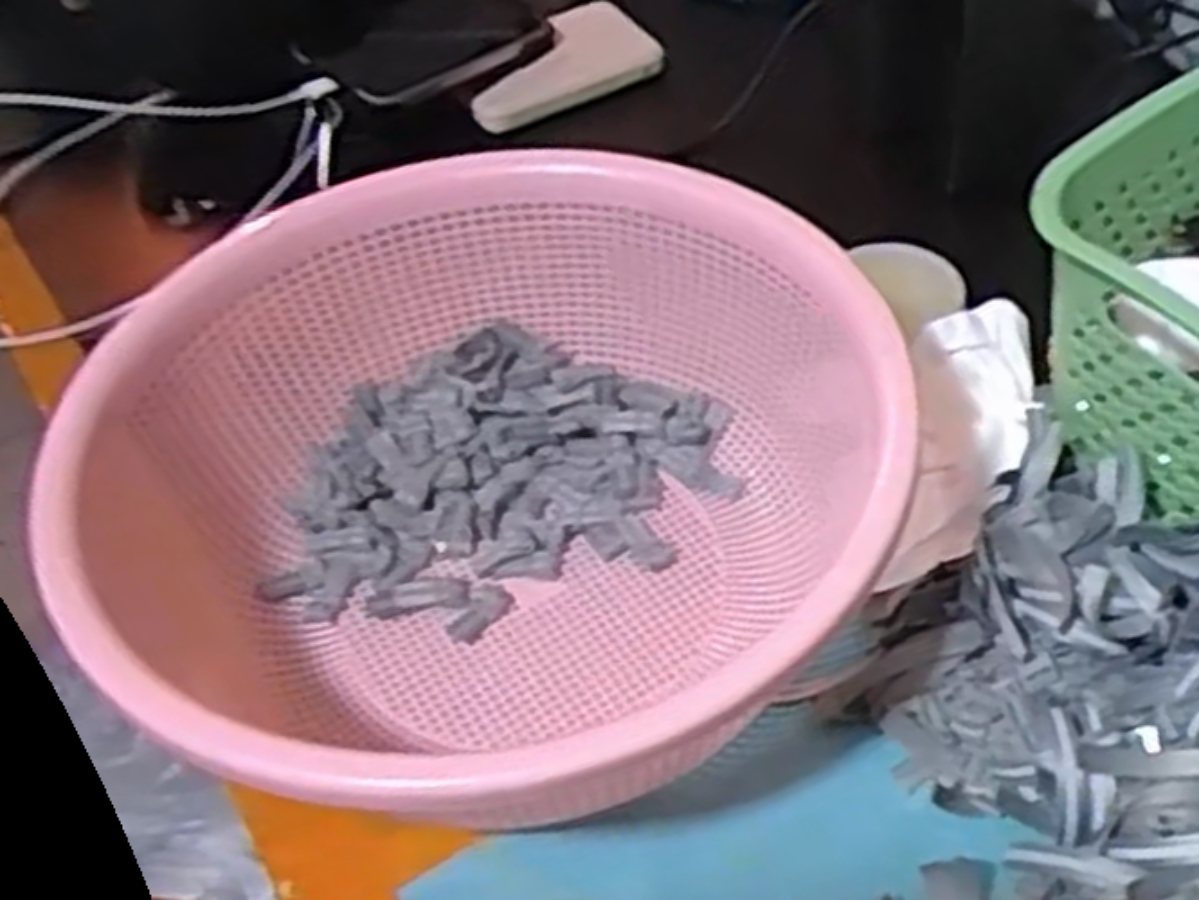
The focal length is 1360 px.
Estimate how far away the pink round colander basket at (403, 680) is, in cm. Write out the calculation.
Endpoints: (32, 487), (913, 487)
Actual size ≈ 32.3 cm
Size in pixels = 913 - 32 = 881 px
Distance from the camera = focal length · actual size / size in pixels = 1360 · 32.3 / 881 = 49.9 cm
